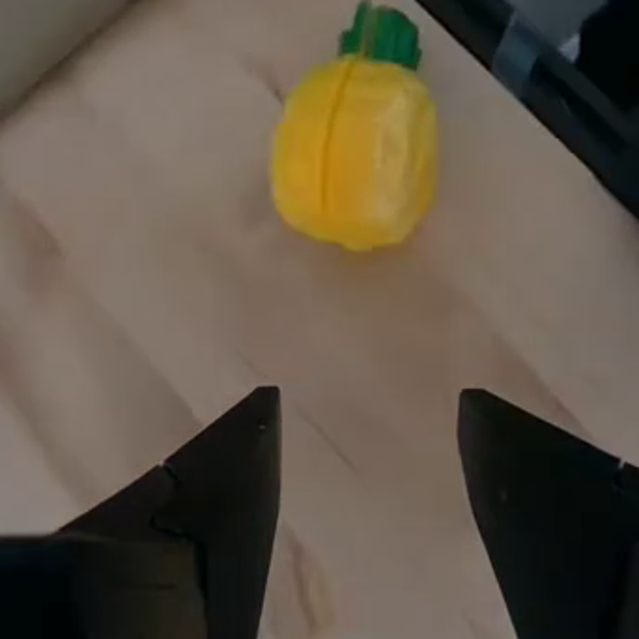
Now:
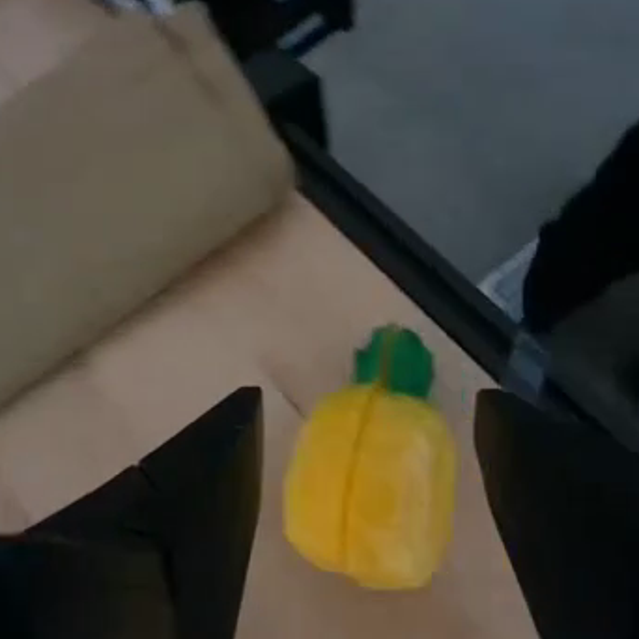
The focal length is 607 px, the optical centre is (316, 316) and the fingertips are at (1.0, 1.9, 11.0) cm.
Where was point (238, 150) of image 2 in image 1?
out of view
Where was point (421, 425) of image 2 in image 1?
[401, 86]
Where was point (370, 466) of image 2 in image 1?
[349, 123]
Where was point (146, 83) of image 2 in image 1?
out of view
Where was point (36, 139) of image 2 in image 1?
out of view
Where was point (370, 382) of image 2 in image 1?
[352, 53]
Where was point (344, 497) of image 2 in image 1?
[324, 153]
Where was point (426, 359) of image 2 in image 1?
[412, 32]
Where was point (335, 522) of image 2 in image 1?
[316, 176]
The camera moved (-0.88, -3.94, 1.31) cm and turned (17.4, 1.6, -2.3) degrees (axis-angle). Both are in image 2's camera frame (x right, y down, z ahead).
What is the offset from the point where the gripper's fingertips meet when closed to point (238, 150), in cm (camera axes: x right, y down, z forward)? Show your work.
Match in image 1: out of view, so can't triangulate
Depth by eye: about 23.2 cm
Right of the camera = (x - centre x) * depth / focal length = (238 - 316) * 23.2 / 607 = -3.0 cm
Down from the camera = (y - centre y) * depth / focal length = (150 - 316) * 23.2 / 607 = -6.3 cm
From the fingertips = (right, down, depth) - fingertips = (-3.0, -6.3, 23.2) - (1.0, 1.9, 11.0) = (-4.0, -8.2, 12.2) cm
Between the fingers? no
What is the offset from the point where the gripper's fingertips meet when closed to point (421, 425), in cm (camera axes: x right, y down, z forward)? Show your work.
Match in image 1: (401, 86)
Lens distortion: small
Corrected for the turn = (401, 86) rotated by (-17.4, -1.6, 2.3) degrees = (384, 284)
Parallax in y = 284 - 425 = -141 px
Pixels from centre = 284 - 316 = -32 px
Depth = (focal length * move down - pixels from centre * move ahead) / parallax = (607 * (-3.94) - (-32) * 1.31) / (-141) = (-2391.58 - (-41.92)) / (-141) = -2349.66 / (-141) = 16.7 cm
Right of the camera = (x - centre x) * depth / focal length = (421 - 316) * 16.7 / 607 = 2.9 cm
Down from the camera = (y - centre y) * depth / focal length = (425 - 316) * 16.7 / 607 = 3.0 cm
From the fingertips = (right, down, depth) - fingertips = (2.9, 3.0, 16.7) - (1.0, 1.9, 11.0) = (1.9, 1.1, 5.7) cm
Between the fingers? no
